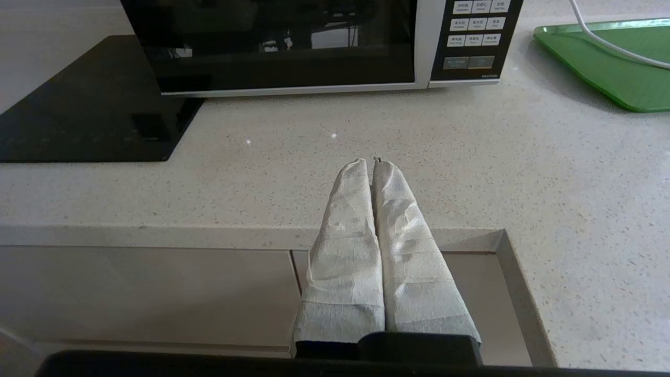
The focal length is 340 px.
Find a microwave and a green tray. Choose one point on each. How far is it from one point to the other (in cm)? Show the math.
Microwave: pixel (229, 47), depth ≈ 44.7 cm
Green tray: pixel (631, 81), depth ≈ 48.1 cm
Gap across the image ≈ 57.7 cm
Depth gap = 48.1 - 44.7 = 3.4 cm
Total distance = sqrt(gap across the image^2 + depth gap^2) = sqrt(57.7^2 + 3.4^2) = 57.8 cm
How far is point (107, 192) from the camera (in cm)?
37.8
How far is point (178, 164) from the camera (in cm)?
40.4
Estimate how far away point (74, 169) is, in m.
0.407
